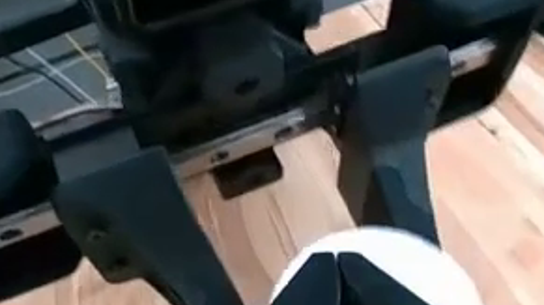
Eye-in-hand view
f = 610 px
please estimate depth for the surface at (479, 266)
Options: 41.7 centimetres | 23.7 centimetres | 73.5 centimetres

41.7 centimetres

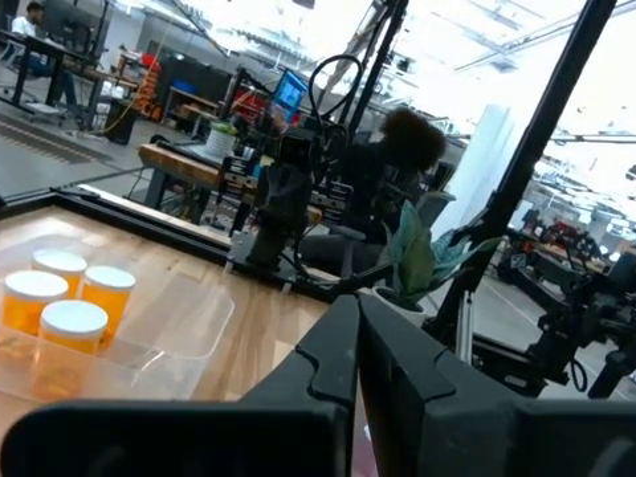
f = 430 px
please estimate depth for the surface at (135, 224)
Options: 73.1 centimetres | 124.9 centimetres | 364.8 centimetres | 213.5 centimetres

73.1 centimetres

